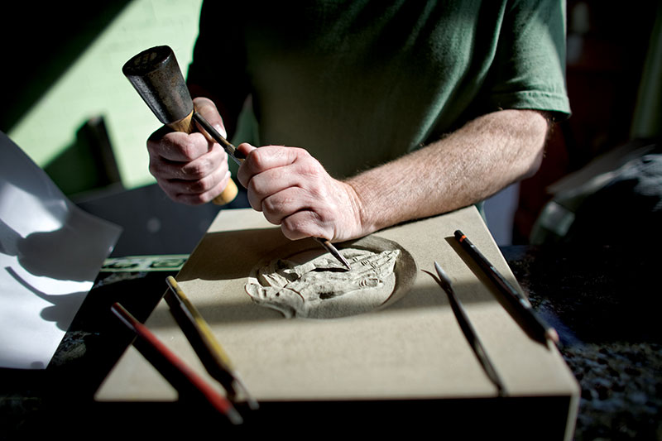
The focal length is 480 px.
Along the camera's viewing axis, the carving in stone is 50 cm out.
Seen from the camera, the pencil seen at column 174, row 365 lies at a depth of 37 cm.
